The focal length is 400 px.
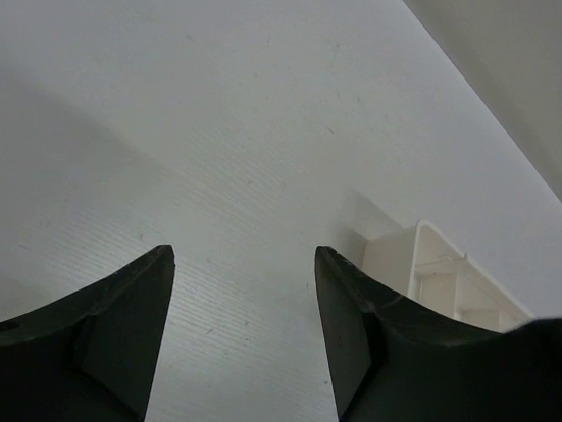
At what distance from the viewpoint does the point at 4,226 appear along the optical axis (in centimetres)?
19.0

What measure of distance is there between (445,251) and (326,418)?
171mm

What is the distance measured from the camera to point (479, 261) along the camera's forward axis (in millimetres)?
504

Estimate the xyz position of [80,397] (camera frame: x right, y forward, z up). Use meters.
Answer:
(-0.037, 0.072, -0.035)

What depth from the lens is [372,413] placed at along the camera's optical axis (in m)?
0.081

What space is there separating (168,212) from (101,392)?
17.4 centimetres

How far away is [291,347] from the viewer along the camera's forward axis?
0.951ft

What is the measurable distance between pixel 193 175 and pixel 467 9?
0.482 meters

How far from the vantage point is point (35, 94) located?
0.211 meters

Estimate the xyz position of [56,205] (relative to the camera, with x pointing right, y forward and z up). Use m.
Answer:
(-0.120, 0.208, 0.003)

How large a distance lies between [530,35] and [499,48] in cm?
3.9

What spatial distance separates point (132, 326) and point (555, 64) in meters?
0.679

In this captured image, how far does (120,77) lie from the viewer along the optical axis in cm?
24.5

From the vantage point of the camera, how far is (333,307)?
121 millimetres

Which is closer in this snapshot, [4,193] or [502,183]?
[4,193]

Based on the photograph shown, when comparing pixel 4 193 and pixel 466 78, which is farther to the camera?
pixel 466 78

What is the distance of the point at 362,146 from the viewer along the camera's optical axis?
0.393 meters

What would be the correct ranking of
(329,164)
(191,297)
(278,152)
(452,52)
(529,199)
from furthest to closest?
(529,199) > (452,52) > (329,164) > (278,152) > (191,297)

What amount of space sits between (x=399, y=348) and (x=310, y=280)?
0.828ft

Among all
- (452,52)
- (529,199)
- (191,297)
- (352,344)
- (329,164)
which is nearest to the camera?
(352,344)

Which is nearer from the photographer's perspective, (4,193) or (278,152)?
(4,193)

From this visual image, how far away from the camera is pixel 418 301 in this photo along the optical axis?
0.394 m

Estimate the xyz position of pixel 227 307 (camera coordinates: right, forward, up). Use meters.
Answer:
(-0.035, 0.263, -0.064)
